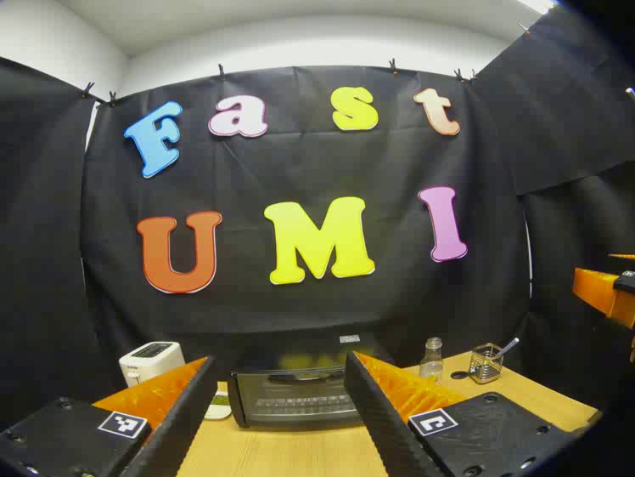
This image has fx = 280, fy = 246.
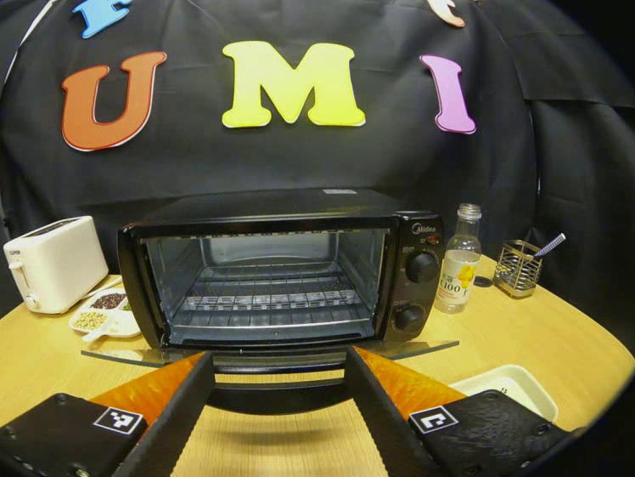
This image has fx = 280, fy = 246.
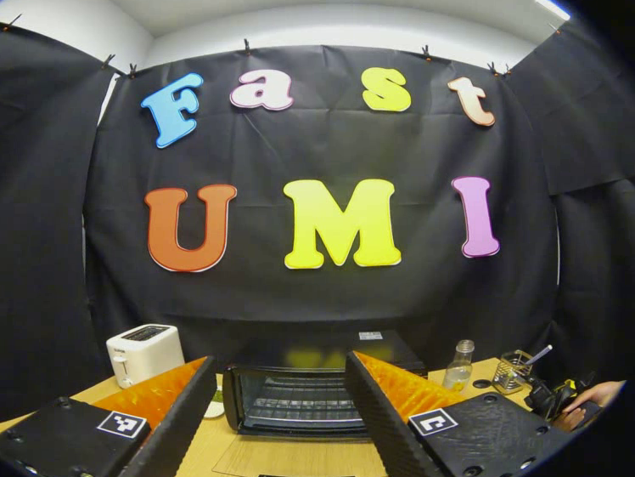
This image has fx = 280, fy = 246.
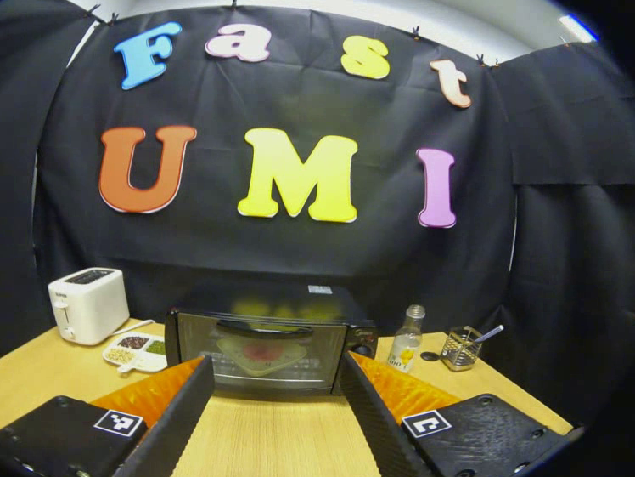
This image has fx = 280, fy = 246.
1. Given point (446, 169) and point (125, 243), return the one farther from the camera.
Point (446, 169).
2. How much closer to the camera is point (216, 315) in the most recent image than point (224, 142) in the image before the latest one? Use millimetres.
444 millimeters.
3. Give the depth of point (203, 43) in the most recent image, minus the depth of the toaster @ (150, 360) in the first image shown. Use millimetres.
110 millimeters.
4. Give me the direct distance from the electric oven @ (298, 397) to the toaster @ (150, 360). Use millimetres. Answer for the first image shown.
About 380 millimeters.
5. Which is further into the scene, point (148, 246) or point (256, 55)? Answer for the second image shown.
Point (256, 55).
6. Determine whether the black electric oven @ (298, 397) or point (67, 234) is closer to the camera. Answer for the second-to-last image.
The black electric oven @ (298, 397).
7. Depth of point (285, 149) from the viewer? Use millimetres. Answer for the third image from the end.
About 558 millimeters.
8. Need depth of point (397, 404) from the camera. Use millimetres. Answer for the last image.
About 89 millimeters.
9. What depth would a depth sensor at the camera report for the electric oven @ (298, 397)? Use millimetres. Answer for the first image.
About 446 millimeters.
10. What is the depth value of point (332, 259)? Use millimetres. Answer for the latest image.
About 748 millimeters.
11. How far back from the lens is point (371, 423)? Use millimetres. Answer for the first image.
About 91 millimeters.
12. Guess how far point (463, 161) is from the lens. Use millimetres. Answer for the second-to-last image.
About 784 millimeters.
